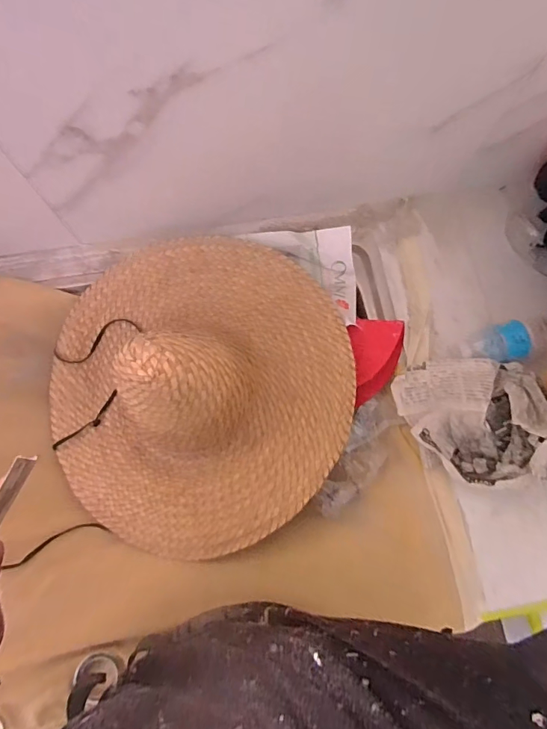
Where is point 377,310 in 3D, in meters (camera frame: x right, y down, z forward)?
(0.164, -0.088, 0.698)

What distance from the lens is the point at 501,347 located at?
2.062 feet

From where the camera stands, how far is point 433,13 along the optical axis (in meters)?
0.415

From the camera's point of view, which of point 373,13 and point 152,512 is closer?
point 373,13

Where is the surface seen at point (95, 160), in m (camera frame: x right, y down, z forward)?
(-0.217, -0.248, 0.514)

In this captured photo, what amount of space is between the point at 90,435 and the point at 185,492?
0.183m

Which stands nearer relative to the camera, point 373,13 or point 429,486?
point 373,13

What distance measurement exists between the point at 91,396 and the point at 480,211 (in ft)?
2.296

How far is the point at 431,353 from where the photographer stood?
0.665 metres

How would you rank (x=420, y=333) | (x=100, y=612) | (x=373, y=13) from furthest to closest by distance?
(x=420, y=333) → (x=100, y=612) → (x=373, y=13)

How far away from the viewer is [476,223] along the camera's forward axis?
0.721 meters

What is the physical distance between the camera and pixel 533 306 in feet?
2.233

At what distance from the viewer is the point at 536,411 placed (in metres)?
0.601

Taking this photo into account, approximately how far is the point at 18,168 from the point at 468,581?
0.770m

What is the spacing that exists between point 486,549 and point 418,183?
54.3 cm

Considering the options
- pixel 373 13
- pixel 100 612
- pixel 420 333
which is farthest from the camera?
pixel 420 333

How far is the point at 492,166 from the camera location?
2.235 feet

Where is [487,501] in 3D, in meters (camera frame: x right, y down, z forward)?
(0.294, 0.186, 0.630)

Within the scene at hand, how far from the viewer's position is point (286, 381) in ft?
2.135

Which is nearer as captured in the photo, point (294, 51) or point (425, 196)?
point (294, 51)

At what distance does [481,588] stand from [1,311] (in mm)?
796

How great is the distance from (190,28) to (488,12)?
0.299 meters

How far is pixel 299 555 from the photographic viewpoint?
614 mm
